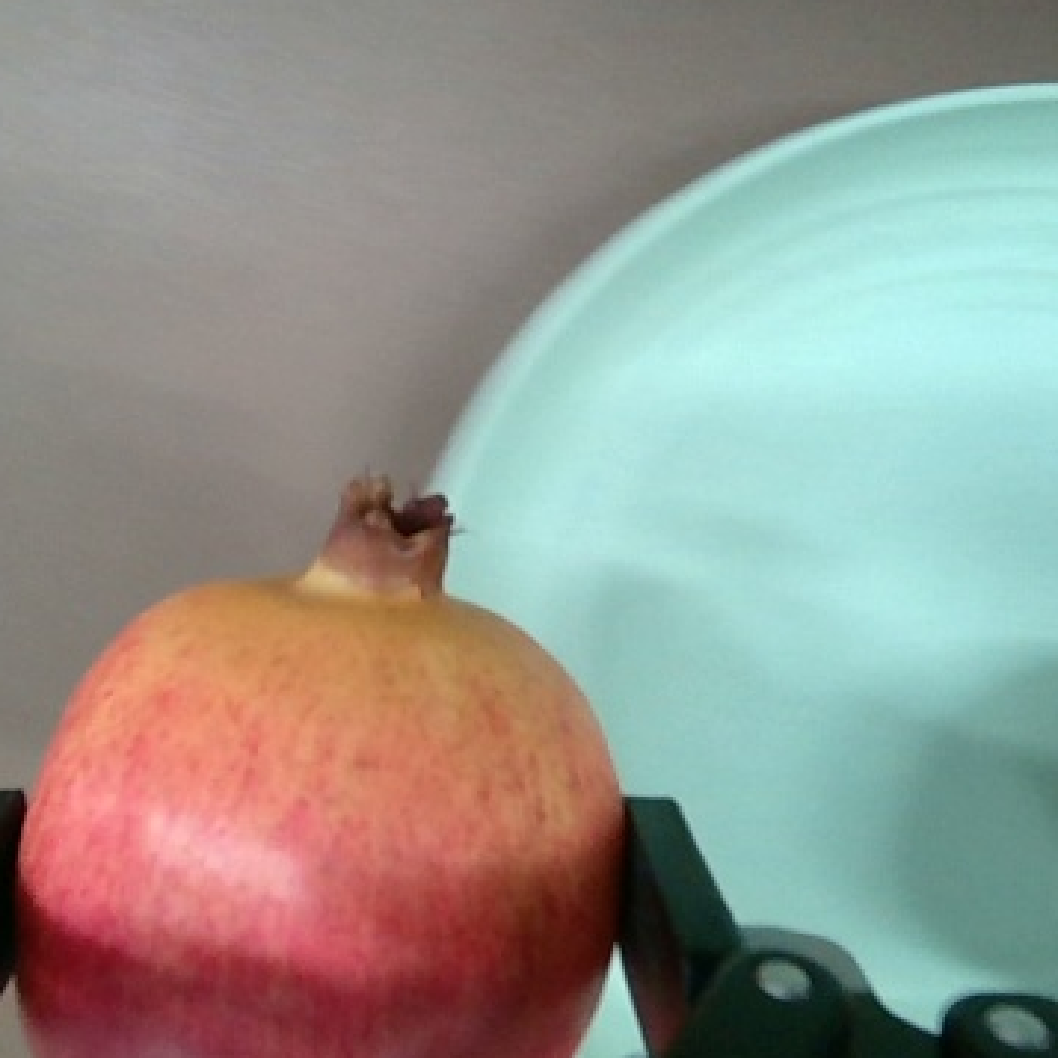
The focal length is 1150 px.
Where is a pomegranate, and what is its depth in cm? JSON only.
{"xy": [324, 849], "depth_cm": 11.8}
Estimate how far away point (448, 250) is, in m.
0.244
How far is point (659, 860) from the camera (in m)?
0.131
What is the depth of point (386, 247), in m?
0.246
